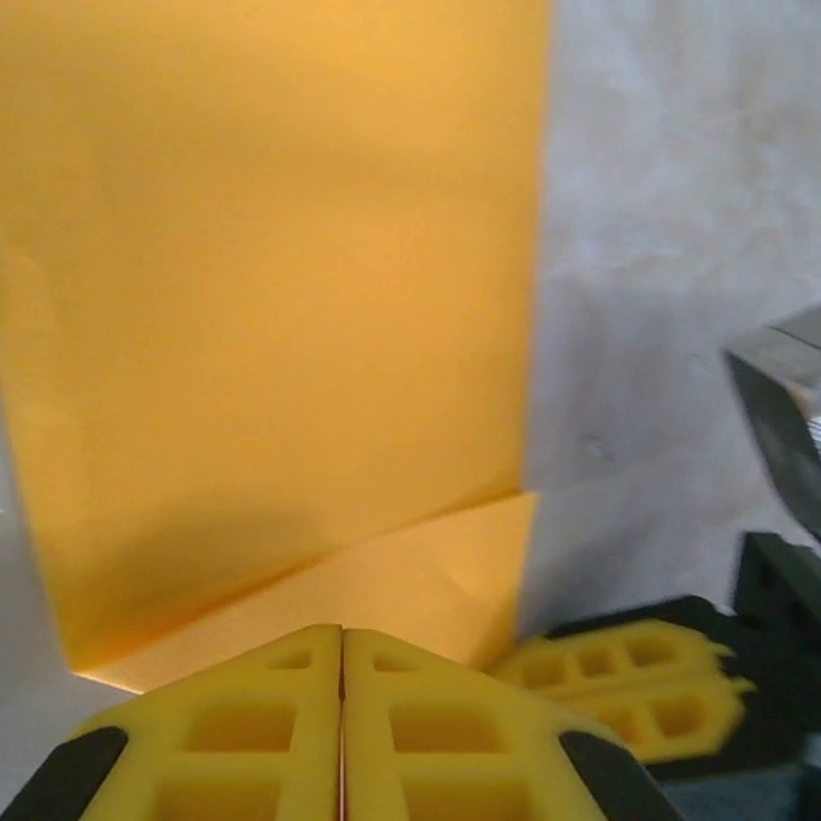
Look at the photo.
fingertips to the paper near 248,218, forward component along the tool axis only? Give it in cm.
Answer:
About 3.4 cm.
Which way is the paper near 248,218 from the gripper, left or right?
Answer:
Left.
